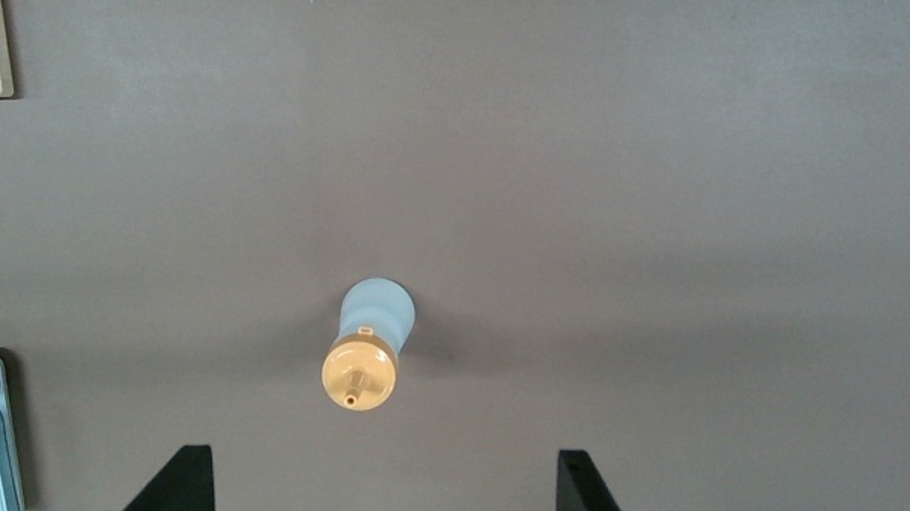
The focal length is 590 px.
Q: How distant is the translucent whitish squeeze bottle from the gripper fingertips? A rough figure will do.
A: 33 centimetres.
